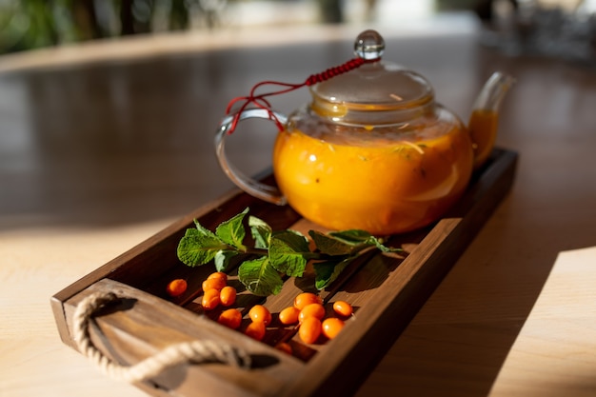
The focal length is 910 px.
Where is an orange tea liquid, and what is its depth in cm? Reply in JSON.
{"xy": [372, 179], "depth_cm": 59.3}
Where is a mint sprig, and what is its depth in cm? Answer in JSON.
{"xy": [272, 252], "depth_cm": 57.2}
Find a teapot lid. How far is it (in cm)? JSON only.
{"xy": [375, 81], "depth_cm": 61.1}
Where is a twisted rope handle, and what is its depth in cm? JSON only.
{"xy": [152, 361], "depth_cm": 47.9}
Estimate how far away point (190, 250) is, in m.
0.581
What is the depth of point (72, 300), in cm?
53.1
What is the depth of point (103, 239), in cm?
67.2
